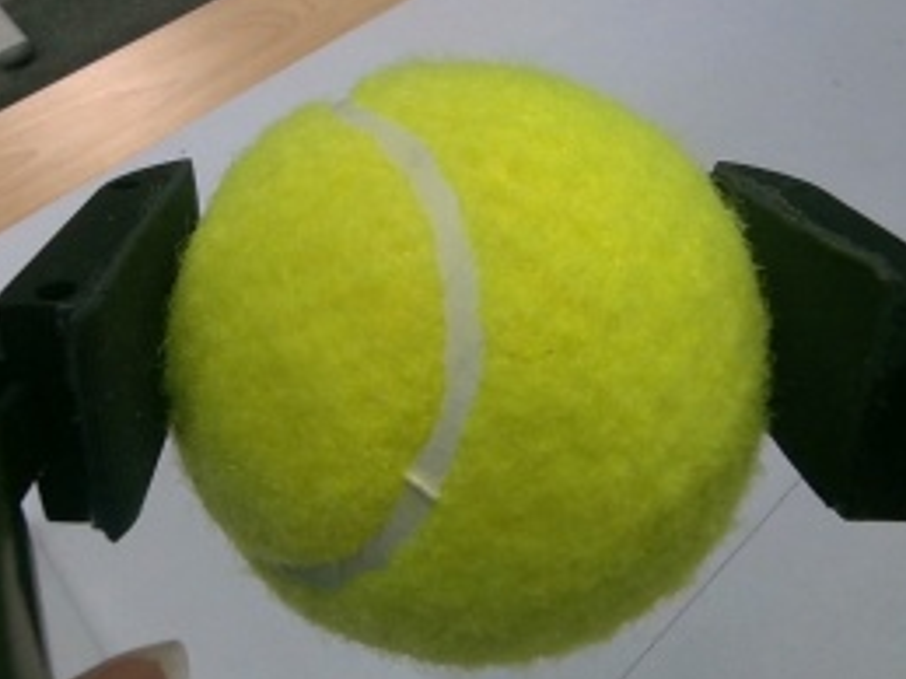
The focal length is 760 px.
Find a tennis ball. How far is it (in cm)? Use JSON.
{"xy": [466, 341], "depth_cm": 7.3}
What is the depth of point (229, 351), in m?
0.083
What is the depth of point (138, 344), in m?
0.087
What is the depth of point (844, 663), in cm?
23.9
